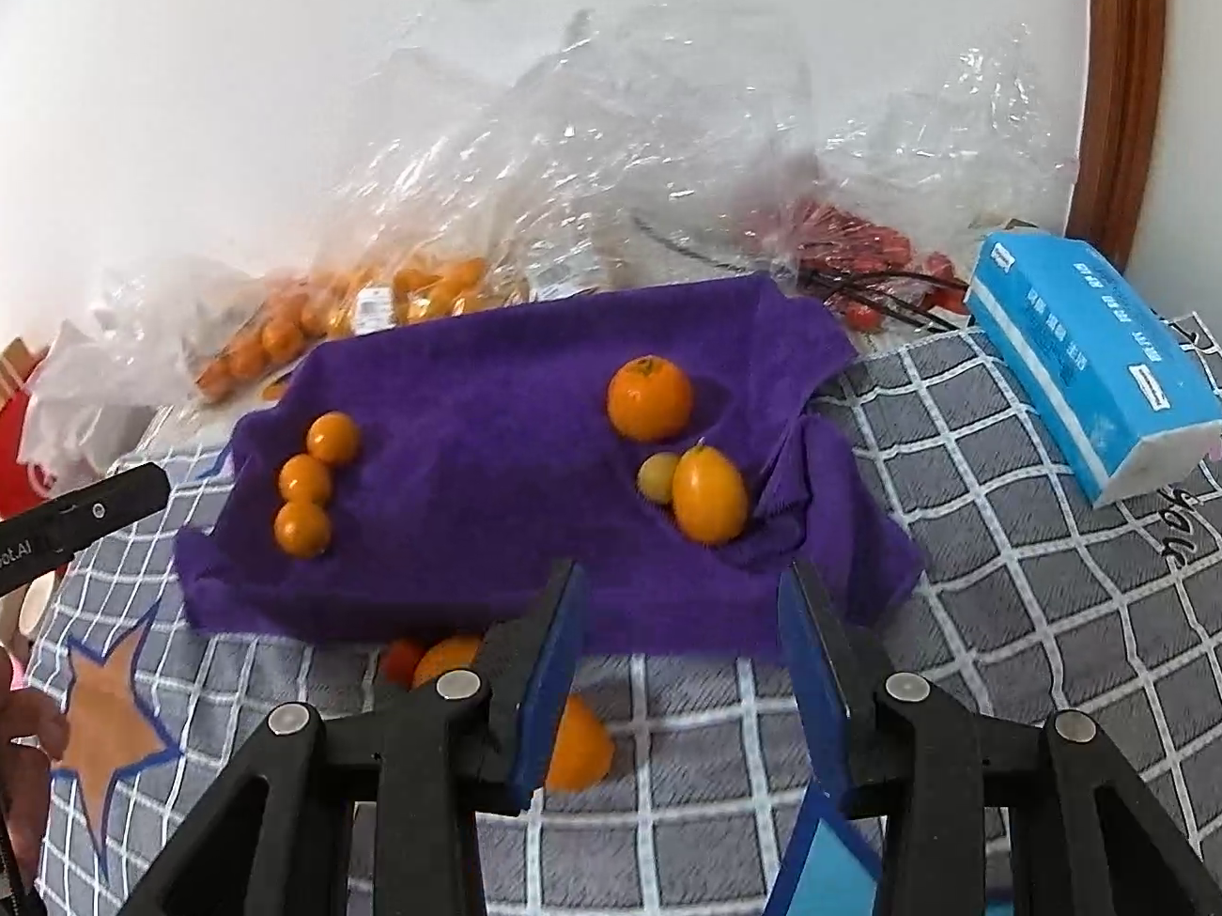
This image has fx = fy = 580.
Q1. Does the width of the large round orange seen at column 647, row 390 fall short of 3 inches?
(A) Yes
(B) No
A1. A

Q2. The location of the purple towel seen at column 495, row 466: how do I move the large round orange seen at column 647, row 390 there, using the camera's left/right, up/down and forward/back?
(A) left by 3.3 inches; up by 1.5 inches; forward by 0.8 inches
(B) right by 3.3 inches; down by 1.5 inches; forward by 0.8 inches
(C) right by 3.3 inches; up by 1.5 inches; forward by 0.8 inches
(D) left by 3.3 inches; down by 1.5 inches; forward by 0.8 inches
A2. D

